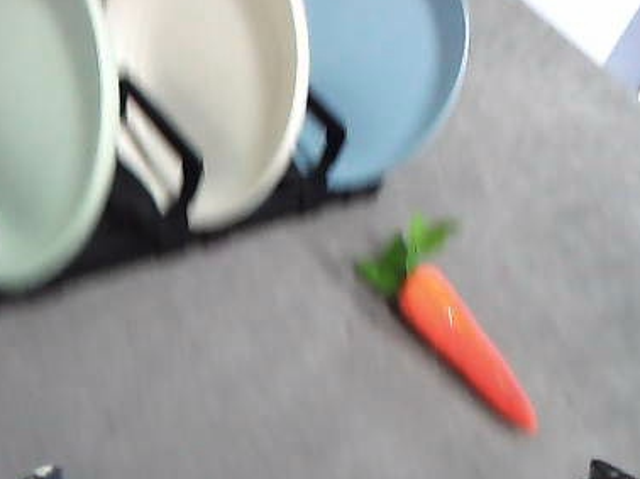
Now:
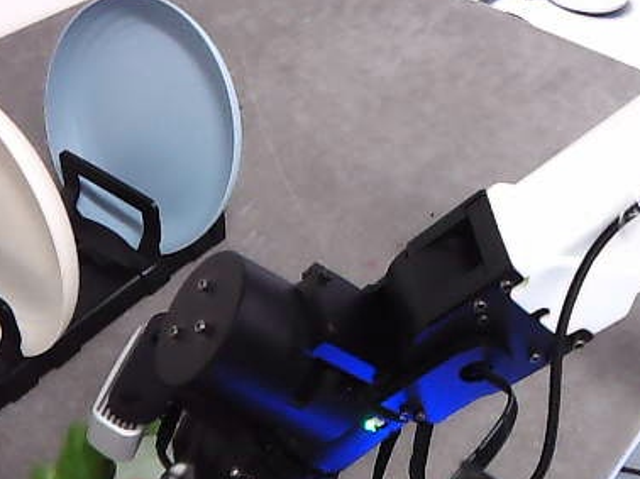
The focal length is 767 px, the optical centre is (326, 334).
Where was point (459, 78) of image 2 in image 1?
[606, 148]
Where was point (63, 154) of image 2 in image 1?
hidden
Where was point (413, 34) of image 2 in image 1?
[572, 95]
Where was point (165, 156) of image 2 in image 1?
[363, 97]
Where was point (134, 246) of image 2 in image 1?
[300, 168]
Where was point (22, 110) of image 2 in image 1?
hidden
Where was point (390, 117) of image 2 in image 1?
[540, 155]
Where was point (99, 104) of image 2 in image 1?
[318, 27]
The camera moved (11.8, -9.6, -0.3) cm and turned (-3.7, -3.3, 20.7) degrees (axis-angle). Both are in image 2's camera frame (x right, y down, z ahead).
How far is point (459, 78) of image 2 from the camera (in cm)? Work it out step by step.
Match in image 1: (606, 148)
Lens distortion: small
With the camera's turn undone = (606, 148) rotated by (3.7, 3.3, -20.7) degrees = (566, -8)
Parallax in x = 566 − 459 = 107 px
Pixels from centre = 566 − 326 = 240 px
Depth = (focal length × move right − pixels from centre × move ahead) ÷ parallax = (767 × 11.8 − 240 × (-0.3)) ÷ 107 = (9050.6 − (-72)) ÷ 107 = 9122.6 ÷ 107 = 85.3 cm
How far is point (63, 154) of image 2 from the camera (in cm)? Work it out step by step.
Match in image 1: hidden, so can't triangulate
Depth ≈ 62.8 cm
